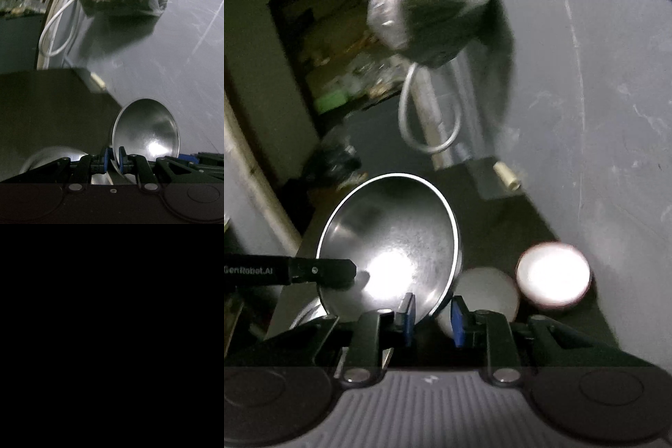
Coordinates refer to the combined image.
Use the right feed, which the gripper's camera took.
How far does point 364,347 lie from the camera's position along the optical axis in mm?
65

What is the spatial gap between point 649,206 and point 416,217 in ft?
0.59

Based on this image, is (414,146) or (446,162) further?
(446,162)

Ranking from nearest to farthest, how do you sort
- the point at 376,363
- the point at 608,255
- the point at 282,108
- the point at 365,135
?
1. the point at 376,363
2. the point at 608,255
3. the point at 365,135
4. the point at 282,108

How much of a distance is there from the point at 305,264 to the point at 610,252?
0.27 m

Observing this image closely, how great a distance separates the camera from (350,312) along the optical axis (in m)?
0.16

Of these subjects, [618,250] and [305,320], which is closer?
[618,250]

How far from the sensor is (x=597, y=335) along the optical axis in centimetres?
22.6

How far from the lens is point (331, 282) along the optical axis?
164 millimetres

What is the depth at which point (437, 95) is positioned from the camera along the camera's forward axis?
2.461 feet

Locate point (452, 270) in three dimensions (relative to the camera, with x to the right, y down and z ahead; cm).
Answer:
(0.3, 2.6, 14.3)

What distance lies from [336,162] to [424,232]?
5.745 ft

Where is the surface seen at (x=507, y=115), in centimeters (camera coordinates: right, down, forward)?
(10.9, -19.9, 42.8)

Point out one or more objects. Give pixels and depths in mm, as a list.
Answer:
- bowl [391,242]: 188 mm

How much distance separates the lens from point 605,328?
0.23m

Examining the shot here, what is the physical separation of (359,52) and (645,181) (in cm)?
212.3

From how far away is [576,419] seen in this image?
35 mm

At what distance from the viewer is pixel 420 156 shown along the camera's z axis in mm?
1256
